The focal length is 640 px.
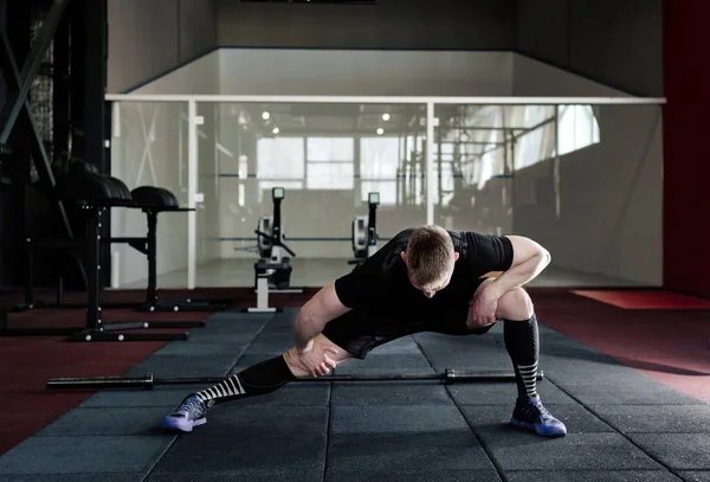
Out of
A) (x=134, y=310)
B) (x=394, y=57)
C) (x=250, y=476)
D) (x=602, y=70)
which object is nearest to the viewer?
(x=250, y=476)

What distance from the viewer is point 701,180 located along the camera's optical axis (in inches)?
258

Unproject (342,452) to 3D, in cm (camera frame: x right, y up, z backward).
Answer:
(-4, -68, -203)

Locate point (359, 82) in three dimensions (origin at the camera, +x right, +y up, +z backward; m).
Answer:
(0.08, 2.89, -11.58)

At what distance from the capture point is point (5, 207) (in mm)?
6930

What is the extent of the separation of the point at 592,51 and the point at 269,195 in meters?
5.24

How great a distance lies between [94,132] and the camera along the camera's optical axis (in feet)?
23.7

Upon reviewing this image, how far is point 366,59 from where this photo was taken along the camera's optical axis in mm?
11625

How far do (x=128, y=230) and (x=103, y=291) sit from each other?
0.88 metres

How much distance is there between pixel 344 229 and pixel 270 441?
19.8ft

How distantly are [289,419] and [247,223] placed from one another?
5.74m

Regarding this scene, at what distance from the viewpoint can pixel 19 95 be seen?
5695 millimetres

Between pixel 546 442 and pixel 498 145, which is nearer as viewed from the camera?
pixel 546 442

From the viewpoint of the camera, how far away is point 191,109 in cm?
761

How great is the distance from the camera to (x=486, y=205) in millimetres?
8156

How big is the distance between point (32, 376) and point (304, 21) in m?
9.61

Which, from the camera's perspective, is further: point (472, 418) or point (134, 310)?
point (134, 310)

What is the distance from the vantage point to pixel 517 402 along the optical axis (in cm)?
230

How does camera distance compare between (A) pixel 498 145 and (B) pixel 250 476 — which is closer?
(B) pixel 250 476

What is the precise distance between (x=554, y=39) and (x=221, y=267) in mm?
6574

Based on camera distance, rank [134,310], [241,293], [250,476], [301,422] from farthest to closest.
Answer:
1. [241,293]
2. [134,310]
3. [301,422]
4. [250,476]

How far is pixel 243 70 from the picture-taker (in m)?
11.5

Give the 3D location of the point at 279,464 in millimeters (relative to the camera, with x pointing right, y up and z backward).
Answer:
(-227, -676, -1919)
